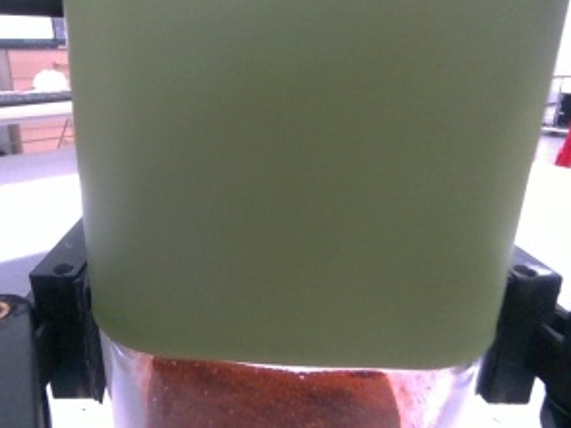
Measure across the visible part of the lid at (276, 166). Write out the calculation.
Physical size ≈ 4.7 cm
Edge pixels: (80, 166), (531, 166)
Apparent size = 531 - 80 = 451 px
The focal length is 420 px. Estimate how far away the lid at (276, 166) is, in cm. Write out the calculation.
Depth = focal length · physical size / apparent size = 420 · 4.7 / 451 = 4.4 cm
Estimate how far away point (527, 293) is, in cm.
6.8
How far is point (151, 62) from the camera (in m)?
0.040
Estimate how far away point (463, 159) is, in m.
0.041
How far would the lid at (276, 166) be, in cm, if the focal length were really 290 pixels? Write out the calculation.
Depth = focal length · physical size / apparent size = 290 · 4.7 / 451 = 3.0 cm
